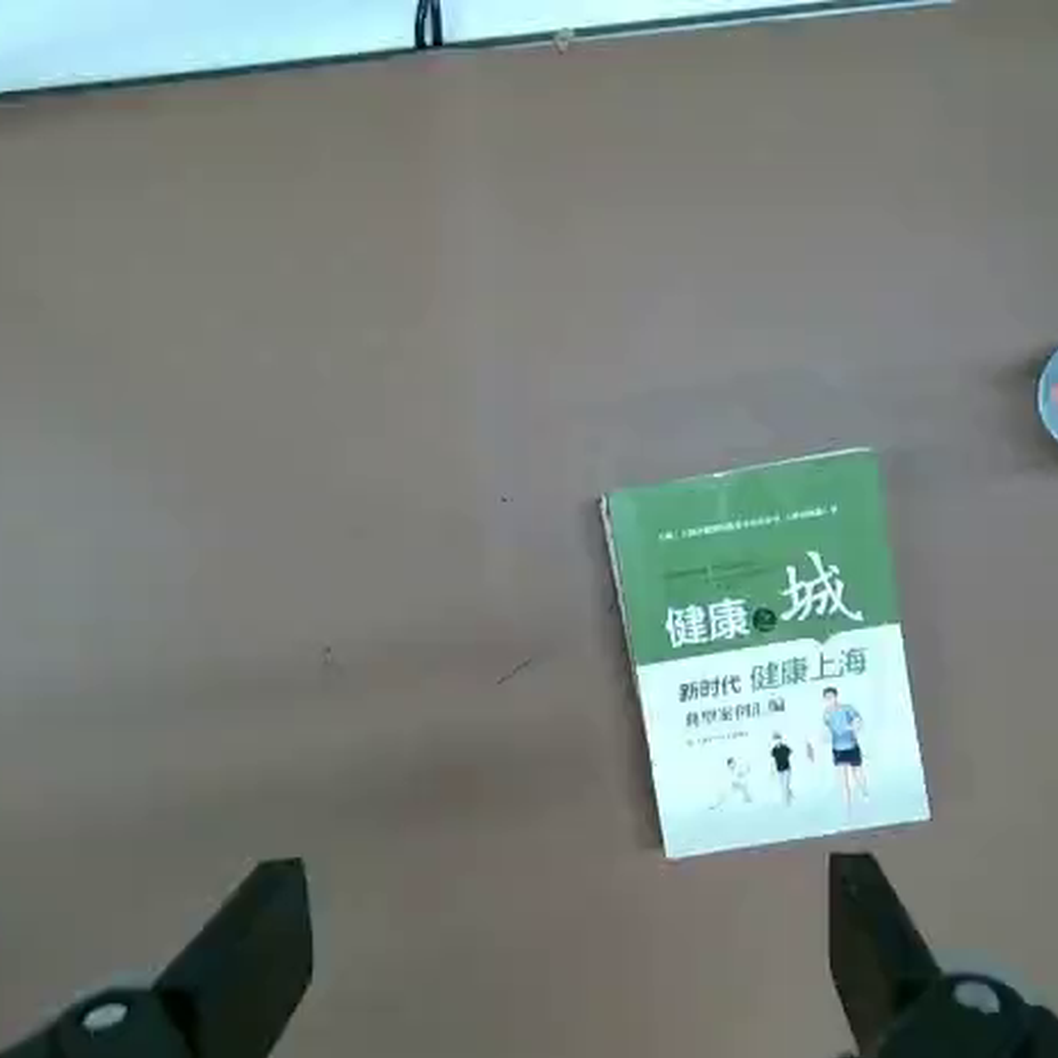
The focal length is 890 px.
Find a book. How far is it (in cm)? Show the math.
Position in the image: (751, 571)
Edge pixels: (737, 471), (801, 837)
Size in pixels = √((801 - 737)² + (837 - 471)²) = 372 px
True size ≈ 23.9 cm
Depth = focal length · true size / size in pixels = 890 · 23.9 / 372 = 57.2 cm
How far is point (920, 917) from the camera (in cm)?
61.1
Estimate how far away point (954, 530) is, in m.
0.609
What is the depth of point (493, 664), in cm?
59.8
